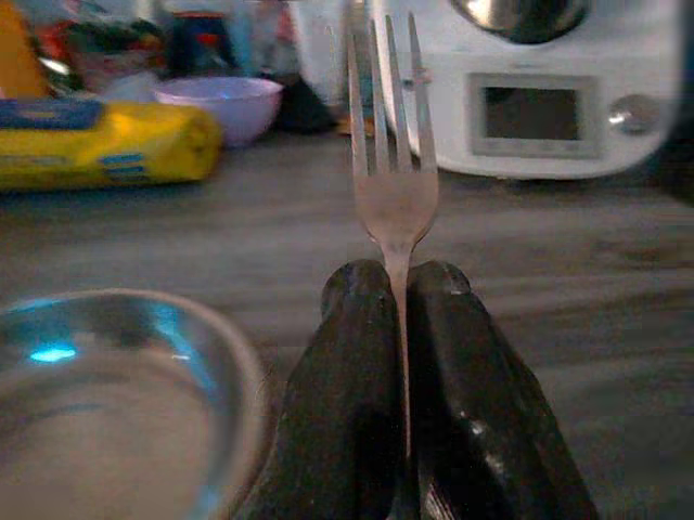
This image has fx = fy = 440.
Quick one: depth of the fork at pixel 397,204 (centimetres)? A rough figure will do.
11 cm.
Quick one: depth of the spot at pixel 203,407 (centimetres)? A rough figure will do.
17 cm.
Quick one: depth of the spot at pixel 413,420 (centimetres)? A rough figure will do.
7 cm.
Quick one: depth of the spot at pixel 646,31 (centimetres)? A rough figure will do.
40 cm.
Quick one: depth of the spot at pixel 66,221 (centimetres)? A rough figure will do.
33 cm.
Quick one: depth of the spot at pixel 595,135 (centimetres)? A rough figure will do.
38 cm.
